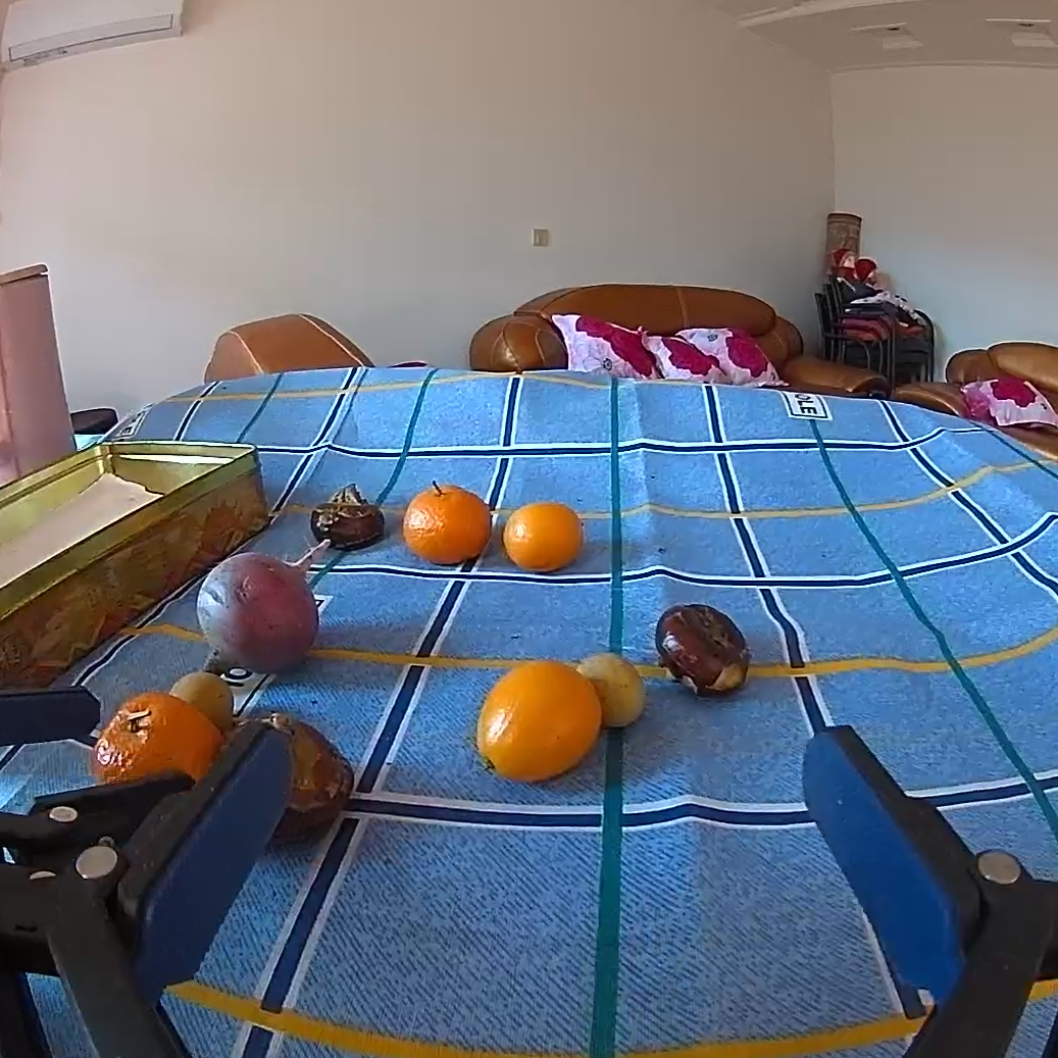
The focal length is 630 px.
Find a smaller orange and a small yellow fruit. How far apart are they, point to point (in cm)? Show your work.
Smaller orange: at (545, 531), depth: about 31.3 cm
Small yellow fruit: at (613, 677), depth: about 20.5 cm
Difference across the image: about 5.7 cm
Depth difference = 31.3 - 20.5 = 10.8 cm
Straight-line distance = sqrt(difference across the image^2 + depth difference^2) = sqrt(5.7^2 + 10.8^2) = 12.2 cm
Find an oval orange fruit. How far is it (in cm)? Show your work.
Location: (539, 714)
Opposite edges: (492, 768), (583, 677)
Apparent size = sqrt((583 - 492)^2 + (768 - 677)^2) = 129 px
True size: about 3.9 cm
Depth = focal length * true size / apparent size = 630 * 3.9 / 129 = 19.0 cm
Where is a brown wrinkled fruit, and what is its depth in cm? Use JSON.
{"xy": [703, 650], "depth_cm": 21.6}
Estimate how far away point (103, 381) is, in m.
2.02
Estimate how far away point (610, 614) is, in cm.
28.2
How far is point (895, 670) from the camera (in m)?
0.23
